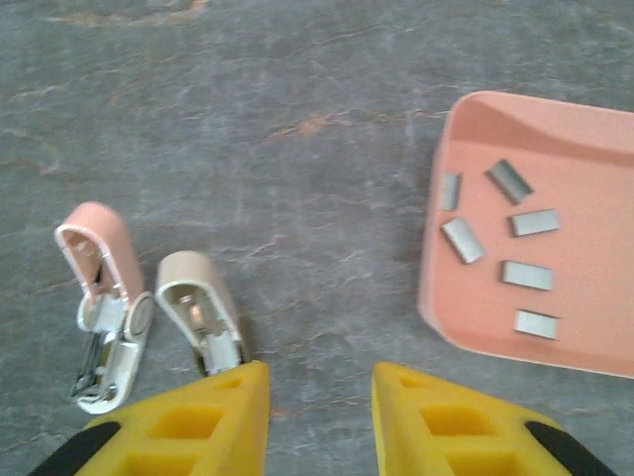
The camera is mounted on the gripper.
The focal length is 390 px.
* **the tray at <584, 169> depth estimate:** 9.3 in
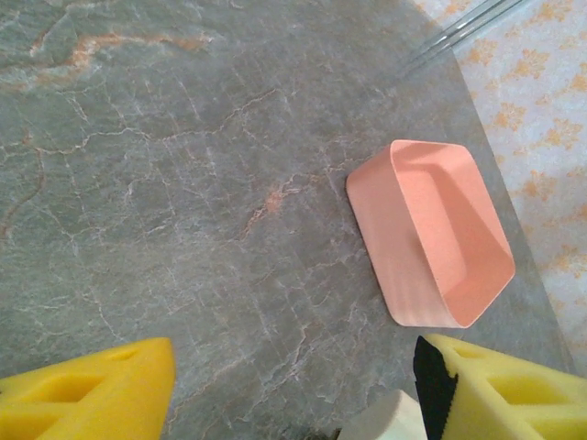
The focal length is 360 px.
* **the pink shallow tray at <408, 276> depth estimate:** 9.2 in
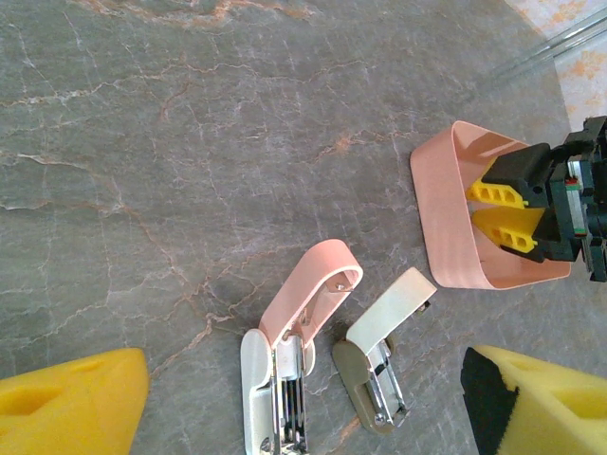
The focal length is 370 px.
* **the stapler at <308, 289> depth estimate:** 5.7 in
